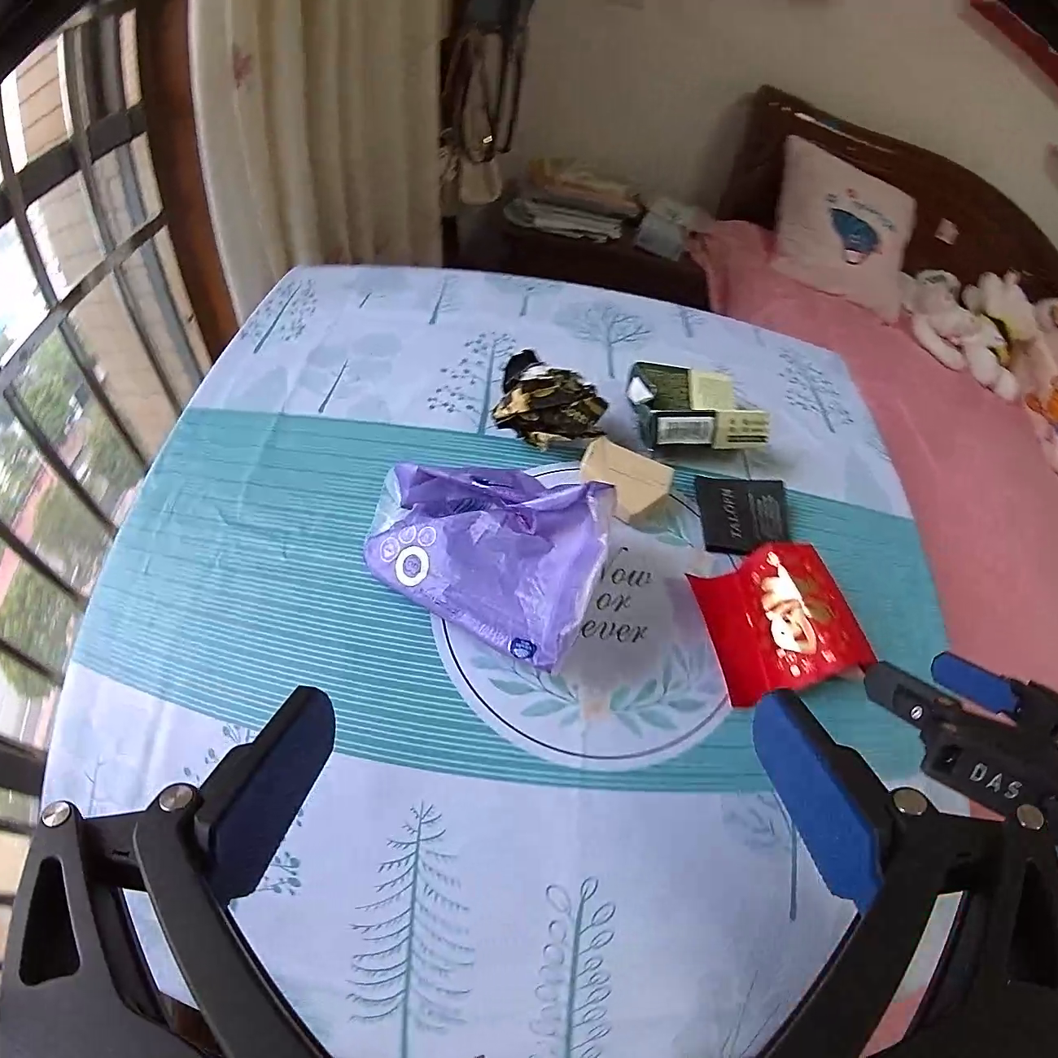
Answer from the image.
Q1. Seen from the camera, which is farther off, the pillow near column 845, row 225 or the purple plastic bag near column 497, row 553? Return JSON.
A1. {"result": "pillow"}

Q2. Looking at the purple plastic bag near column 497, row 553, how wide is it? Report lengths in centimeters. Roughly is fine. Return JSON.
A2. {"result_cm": 9}

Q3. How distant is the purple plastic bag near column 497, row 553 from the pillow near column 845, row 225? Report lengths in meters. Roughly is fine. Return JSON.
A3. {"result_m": 1.14}

